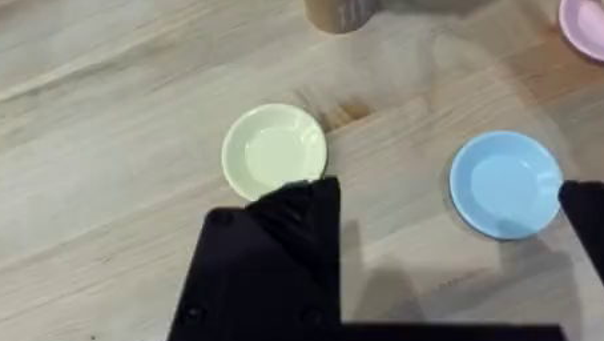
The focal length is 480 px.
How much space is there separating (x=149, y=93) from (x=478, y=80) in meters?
0.27

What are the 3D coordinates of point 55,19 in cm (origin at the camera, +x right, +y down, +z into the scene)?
(-21.4, -13.2, 43.8)

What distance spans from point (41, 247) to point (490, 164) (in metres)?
0.34

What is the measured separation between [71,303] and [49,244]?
0.159 ft

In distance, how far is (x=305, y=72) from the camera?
0.39 meters

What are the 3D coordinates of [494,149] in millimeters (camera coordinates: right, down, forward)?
(142, -15, 346)

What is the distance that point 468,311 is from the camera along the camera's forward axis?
32.8cm

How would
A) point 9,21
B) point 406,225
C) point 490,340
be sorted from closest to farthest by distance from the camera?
point 490,340, point 406,225, point 9,21

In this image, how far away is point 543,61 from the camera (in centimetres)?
36.5

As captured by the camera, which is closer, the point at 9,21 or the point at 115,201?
the point at 115,201

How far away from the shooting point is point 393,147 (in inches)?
14.38

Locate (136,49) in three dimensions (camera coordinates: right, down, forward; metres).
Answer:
(-0.139, -0.102, 0.419)

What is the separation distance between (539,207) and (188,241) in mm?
256

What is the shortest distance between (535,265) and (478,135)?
0.10 m

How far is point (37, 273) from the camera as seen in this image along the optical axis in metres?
0.38

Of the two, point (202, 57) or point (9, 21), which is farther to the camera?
point (9, 21)

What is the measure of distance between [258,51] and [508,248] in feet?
0.81

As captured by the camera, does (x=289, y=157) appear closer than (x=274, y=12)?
Yes

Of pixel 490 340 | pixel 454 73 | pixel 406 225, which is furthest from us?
pixel 454 73

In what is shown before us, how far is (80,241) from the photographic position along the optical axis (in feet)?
1.25

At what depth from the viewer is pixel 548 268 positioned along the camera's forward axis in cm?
32.7

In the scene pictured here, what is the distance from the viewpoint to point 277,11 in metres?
0.41

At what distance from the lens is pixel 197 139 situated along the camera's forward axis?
39.0 cm
